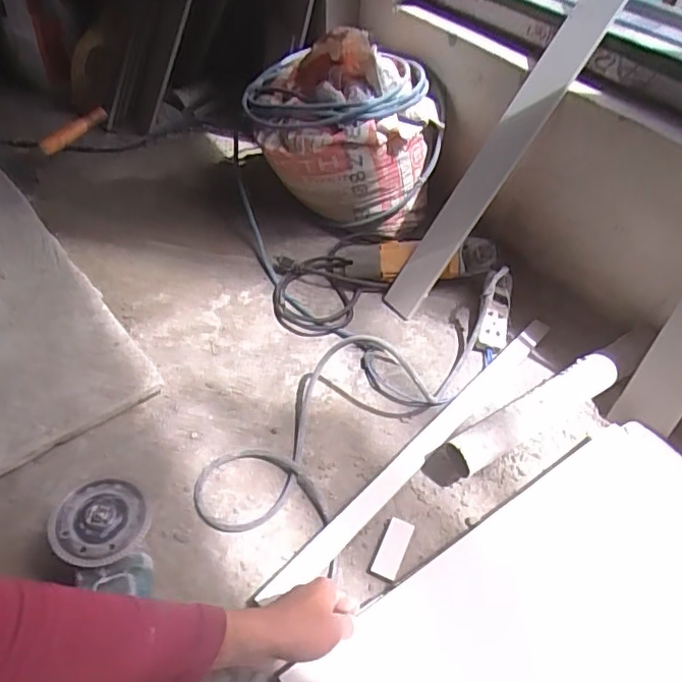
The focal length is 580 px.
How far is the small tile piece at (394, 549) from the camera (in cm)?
68.4
